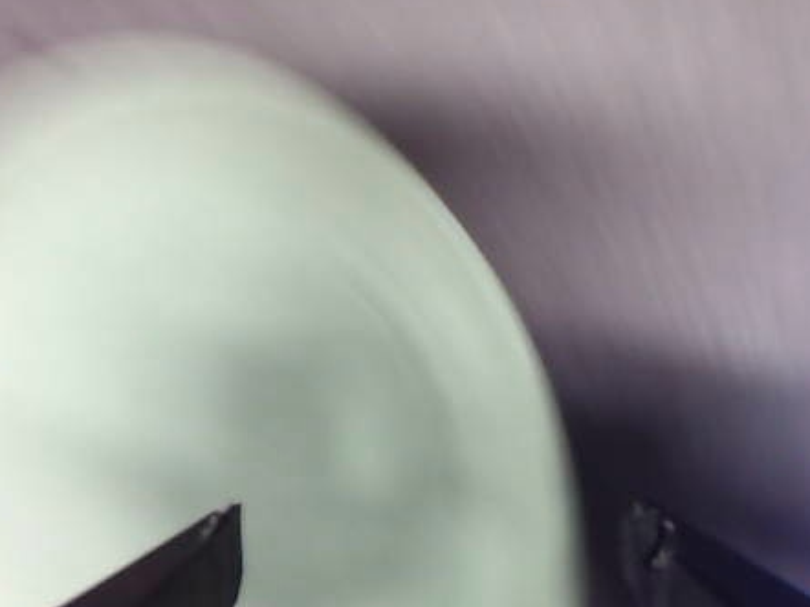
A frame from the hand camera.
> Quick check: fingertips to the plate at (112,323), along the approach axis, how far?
82 millimetres in the pointing direction.
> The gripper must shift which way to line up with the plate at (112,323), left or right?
left
